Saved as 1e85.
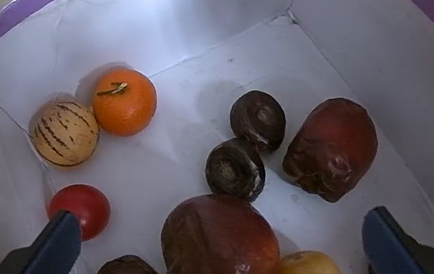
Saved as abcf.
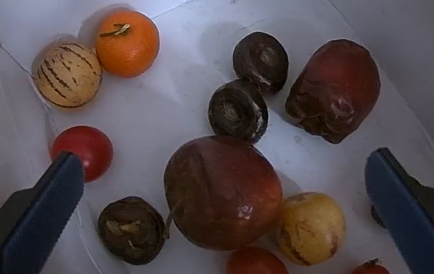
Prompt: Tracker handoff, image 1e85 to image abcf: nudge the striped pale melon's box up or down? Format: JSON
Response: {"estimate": "up"}

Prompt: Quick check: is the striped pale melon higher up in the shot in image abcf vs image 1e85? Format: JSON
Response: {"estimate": "yes"}

